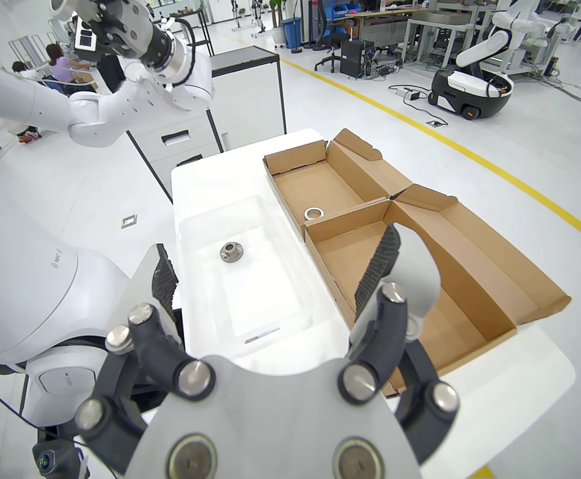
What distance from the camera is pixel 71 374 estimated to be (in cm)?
36.4

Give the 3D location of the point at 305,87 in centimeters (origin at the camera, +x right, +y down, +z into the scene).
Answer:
(35.9, -203.9, 308.6)

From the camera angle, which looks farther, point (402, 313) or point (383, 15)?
point (383, 15)

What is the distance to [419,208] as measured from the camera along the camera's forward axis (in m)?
0.534

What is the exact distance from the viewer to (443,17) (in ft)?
8.135

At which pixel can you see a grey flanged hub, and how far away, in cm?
[230, 251], 50.7 cm

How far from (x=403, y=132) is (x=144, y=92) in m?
2.270

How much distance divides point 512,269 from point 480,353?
29.8 centimetres

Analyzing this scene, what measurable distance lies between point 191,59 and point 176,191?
41.6 cm

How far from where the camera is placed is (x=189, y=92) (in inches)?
16.20

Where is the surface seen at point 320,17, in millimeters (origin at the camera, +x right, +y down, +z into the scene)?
(696, -3673, 3583)

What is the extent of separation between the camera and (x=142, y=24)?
0.972ft

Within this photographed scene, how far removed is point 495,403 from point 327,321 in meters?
0.280

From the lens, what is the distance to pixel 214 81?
3.052ft

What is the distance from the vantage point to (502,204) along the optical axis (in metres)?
1.353

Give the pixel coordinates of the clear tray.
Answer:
(273, 309)

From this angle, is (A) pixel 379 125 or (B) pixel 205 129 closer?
(B) pixel 205 129

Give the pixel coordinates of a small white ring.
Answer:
(313, 213)

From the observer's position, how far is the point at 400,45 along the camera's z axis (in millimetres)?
3494

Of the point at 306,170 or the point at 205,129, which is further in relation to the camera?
the point at 205,129
